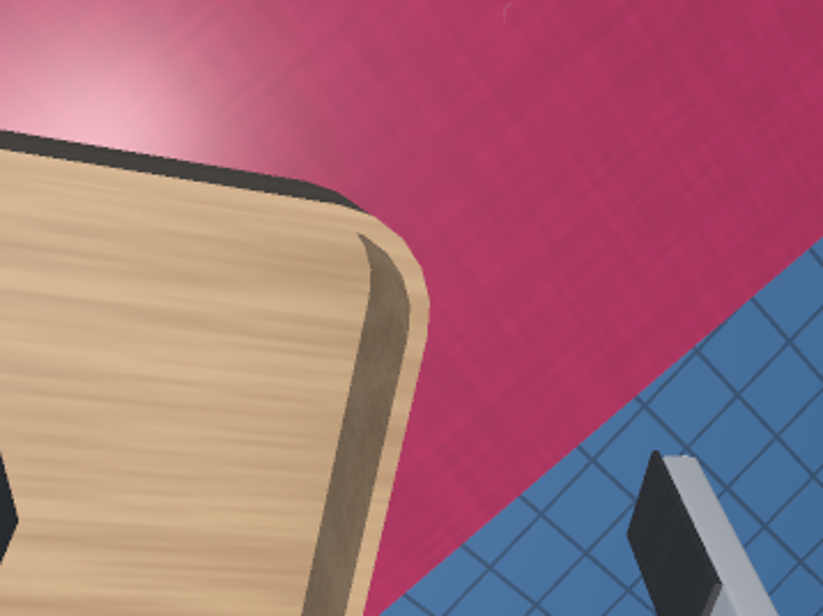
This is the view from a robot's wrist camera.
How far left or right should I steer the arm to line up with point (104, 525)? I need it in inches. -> Roughly 2.5 inches left for point (104, 525).
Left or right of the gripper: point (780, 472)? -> Right!
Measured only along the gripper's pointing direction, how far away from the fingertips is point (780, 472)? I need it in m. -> That'd be 0.108 metres.
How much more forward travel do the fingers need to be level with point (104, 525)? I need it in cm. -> Close to 5.8 centimetres.
